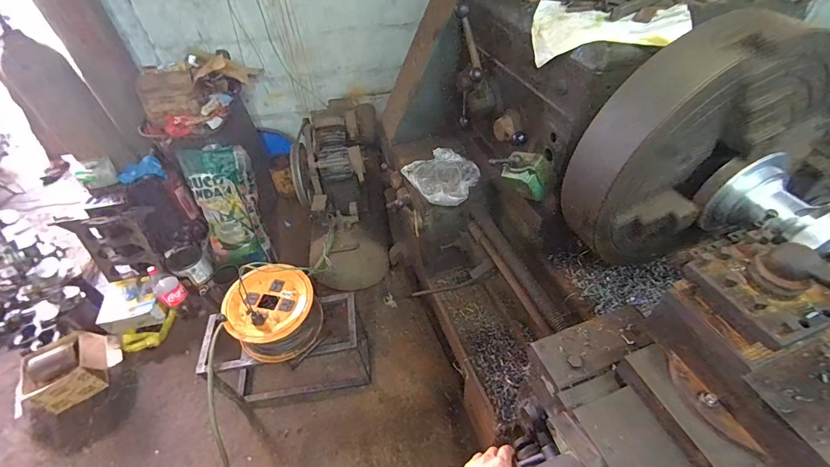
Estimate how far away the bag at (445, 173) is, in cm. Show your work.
Edges: (414, 161), (458, 205)
Physical span ≈ 19.3 cm
Apparent span = √((458 − 414)² + (205 − 161)²) = 62 px
Focal length ≈ 390 px
Depth = focal length × physical span / apparent span = 390 × 19.3 / 62 = 121.4 cm
